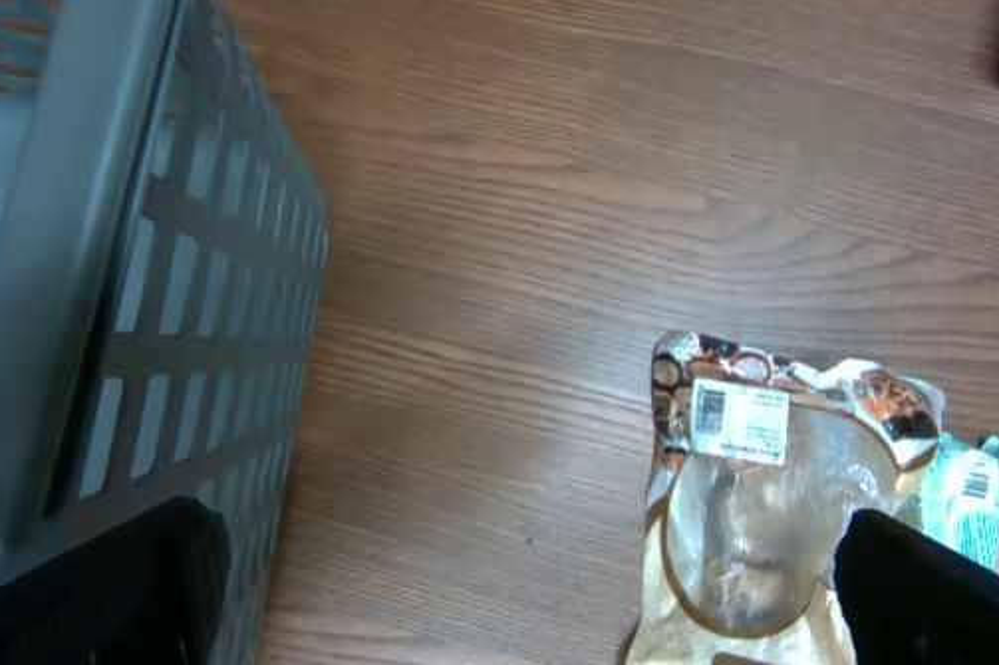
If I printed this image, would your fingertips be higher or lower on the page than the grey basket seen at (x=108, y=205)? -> Lower
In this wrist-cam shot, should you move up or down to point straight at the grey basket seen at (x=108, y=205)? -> Up
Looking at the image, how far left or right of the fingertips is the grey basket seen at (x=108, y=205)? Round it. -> Left by 0.07 m
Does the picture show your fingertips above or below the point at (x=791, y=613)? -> Above
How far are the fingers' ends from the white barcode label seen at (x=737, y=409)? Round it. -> Around 0.27 m
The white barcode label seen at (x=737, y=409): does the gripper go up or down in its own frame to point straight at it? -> Down
